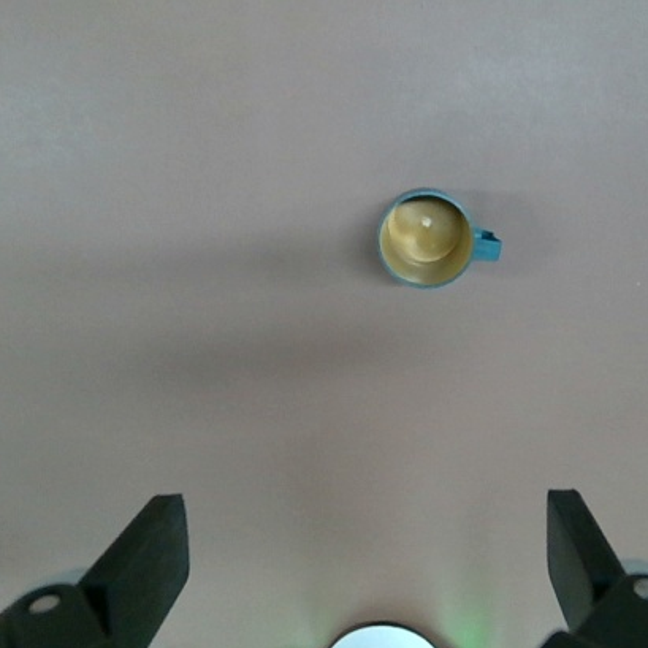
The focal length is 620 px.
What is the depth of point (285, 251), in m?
0.618
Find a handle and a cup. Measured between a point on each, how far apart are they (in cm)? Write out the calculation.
Handle: pixel (487, 244), depth ≈ 58.7 cm
Cup: pixel (430, 241), depth ≈ 60.1 cm
Offset across the image ≈ 5.4 cm
Depth offset = 60.1 - 58.7 = 1.4 cm
Distance = √(offset across the image² + depth offset²) = √(5.4² + 1.4²) = 5.6 cm
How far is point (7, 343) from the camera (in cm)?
64.8
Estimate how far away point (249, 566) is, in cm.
69.5
